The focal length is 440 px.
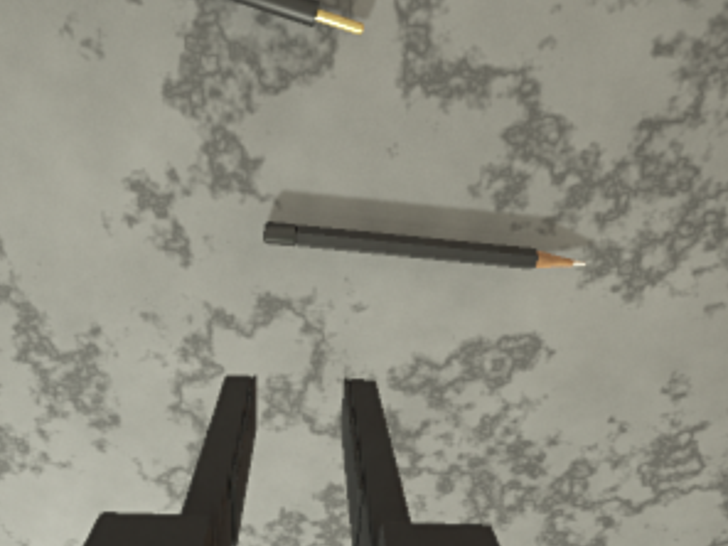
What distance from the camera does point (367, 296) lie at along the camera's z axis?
201mm

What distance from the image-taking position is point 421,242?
0.613ft

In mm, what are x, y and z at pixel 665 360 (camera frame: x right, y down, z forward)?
(136, 39, 230)

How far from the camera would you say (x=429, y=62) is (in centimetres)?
16.9

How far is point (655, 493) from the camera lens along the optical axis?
0.851 ft

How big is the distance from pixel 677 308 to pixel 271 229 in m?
0.185

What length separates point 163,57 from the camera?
0.155m

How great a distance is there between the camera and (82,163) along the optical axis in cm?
16.4

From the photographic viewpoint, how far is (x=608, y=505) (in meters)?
0.260

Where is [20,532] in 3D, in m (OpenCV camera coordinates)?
(-0.193, 0.144, 0.226)

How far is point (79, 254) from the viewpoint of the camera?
0.177 m

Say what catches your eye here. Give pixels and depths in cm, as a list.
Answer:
- plug (281, 3): 14.8 cm
- pencil (411, 247): 18.5 cm
